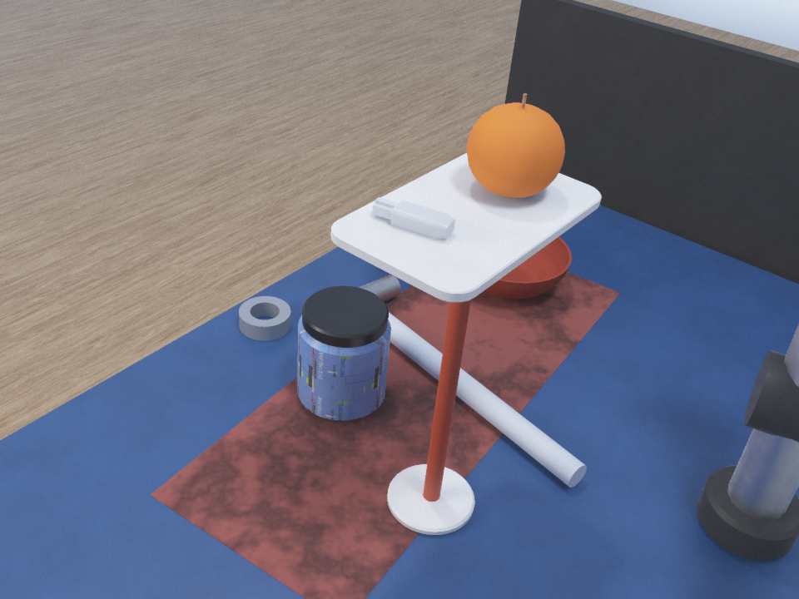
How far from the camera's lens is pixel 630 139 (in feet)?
3.956

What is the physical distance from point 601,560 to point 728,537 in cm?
11.2

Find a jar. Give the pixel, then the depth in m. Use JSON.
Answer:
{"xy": [343, 353], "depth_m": 0.770}

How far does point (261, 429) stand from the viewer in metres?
0.807

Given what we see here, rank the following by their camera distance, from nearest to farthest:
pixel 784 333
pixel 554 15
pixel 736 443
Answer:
pixel 736 443, pixel 784 333, pixel 554 15

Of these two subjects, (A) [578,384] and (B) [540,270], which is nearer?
(A) [578,384]

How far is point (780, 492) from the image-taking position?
2.291 feet

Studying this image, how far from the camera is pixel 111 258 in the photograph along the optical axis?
2533 mm

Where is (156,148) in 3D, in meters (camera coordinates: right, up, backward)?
(-0.898, 0.559, -3.137)

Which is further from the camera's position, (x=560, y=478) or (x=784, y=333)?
(x=784, y=333)

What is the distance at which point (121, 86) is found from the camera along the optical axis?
3576 millimetres

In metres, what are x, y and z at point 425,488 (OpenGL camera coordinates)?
(0.023, -0.164, -0.736)

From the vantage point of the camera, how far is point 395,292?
98.4 cm

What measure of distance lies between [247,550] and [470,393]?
0.269m

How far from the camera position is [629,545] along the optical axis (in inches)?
28.74

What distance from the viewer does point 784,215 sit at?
111.6 centimetres

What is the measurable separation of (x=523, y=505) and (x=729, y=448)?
0.764 ft

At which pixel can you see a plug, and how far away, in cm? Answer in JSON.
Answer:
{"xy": [415, 218], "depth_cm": 54.0}

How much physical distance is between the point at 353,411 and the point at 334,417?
2.0 centimetres
